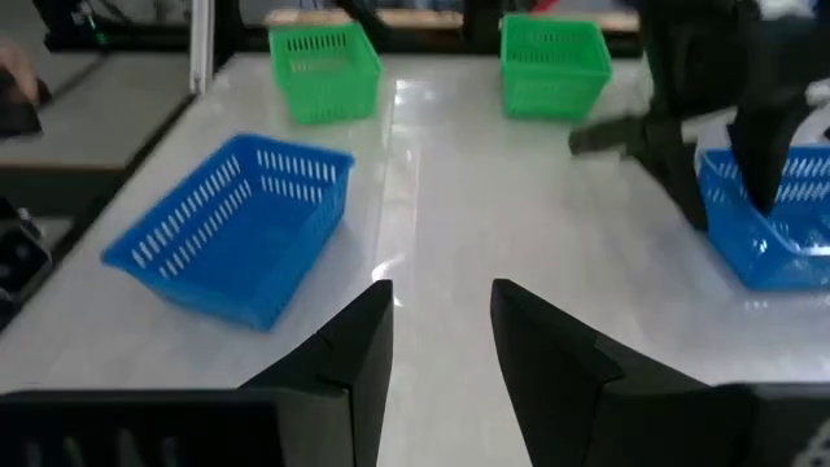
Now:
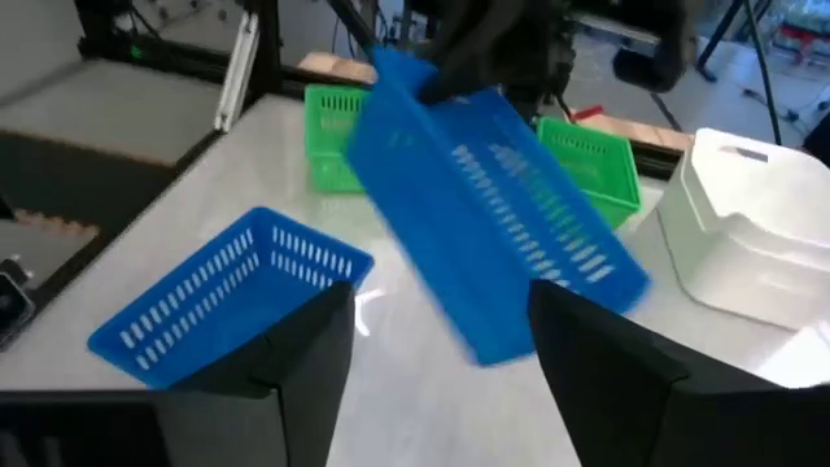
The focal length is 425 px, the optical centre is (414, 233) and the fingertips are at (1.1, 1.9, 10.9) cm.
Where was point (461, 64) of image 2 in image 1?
out of view
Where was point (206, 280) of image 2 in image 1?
[202, 205]
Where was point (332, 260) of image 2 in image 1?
[316, 168]
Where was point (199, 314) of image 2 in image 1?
[202, 238]
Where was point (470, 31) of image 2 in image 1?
out of view
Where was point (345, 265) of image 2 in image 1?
[329, 170]
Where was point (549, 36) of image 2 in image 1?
out of view
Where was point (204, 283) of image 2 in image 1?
[200, 208]
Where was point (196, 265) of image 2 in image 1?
[189, 189]
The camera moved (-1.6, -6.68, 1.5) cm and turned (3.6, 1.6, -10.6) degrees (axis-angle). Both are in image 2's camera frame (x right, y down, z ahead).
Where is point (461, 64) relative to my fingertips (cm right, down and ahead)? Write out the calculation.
Match in image 1: out of view, so can't triangulate
Depth ≈ 21.0 cm
Right of the camera = (x - centre x) * depth / focal length = (461 - 414) * 21.0 / 425 = 2.3 cm
Down from the camera = (y - centre y) * depth / focal length = (64 - 233) * 21.0 / 425 = -8.4 cm
From the fingertips = (right, down, depth) - fingertips = (2.3, -8.4, 21.0) - (1.1, 1.9, 10.9) = (1.2, -10.3, 10.1) cm
Between the fingers? no
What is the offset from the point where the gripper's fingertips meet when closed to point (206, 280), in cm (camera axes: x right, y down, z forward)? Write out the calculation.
Match in image 1: (202, 205)
Lens distortion: small
Without the rotation = (202, 205) rotated by (-3.6, -1.6, 10.6) degrees = (195, 191)
Parallax in y = 191 - 280 = -89 px
Pixels from centre = 191 - 233 = -42 px
Depth = (focal length * move down - pixels from centre * move ahead) / parallax = (425 * (-6.68) - (-42) * 1.5) / (-89) = (-2839 - (-63)) / (-89) = -2776 / (-89) = 31.2 cm
Right of the camera = (x - centre x) * depth / focal length = (206 - 414) * 31.2 / 425 = -15.3 cm
Down from the camera = (y - centre y) * depth / focal length = (280 - 233) * 31.2 / 425 = 3.5 cm
From the fingertips = (right, down, depth) - fingertips = (-15.3, 3.5, 31.2) - (1.1, 1.9, 10.9) = (-16.4, 1.6, 20.3) cm
Between the fingers? no
